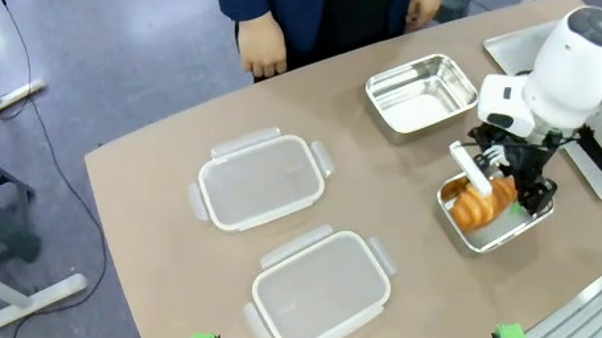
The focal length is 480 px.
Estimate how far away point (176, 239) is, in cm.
70.7
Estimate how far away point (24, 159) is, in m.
1.67
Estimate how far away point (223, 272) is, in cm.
69.4
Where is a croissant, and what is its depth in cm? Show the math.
Pixel: (473, 211)
Edges: (468, 183), (497, 216)
Apparent span = √((497 - 468)² + (216 - 183)²) = 44 px
Physical span ≈ 7.0 cm
Depth = focal length · physical span / apparent span = 480 · 7.0 / 44 = 76.4 cm
